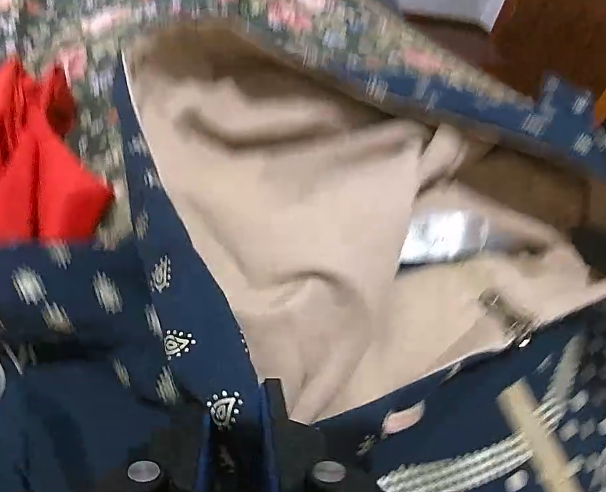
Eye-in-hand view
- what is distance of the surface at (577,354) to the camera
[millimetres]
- around 190 millimetres
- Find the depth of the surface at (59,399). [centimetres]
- around 14.1 centimetres
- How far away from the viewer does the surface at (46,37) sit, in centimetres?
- around 34.5 centimetres
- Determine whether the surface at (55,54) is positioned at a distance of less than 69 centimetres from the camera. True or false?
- true
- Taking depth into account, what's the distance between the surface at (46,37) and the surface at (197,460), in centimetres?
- around 46.8 centimetres
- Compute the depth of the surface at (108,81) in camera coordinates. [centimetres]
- around 30.5 centimetres
